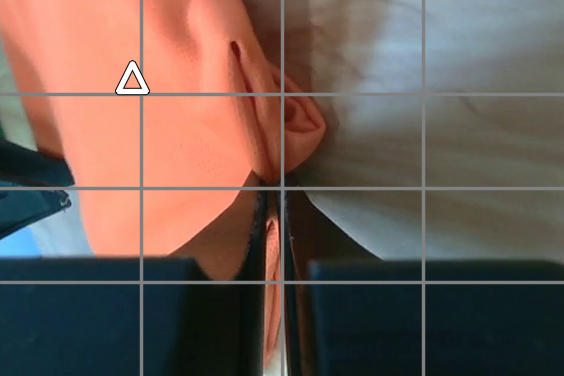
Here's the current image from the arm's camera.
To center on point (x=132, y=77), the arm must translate left.
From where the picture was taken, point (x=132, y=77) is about 19.1 centimetres away.
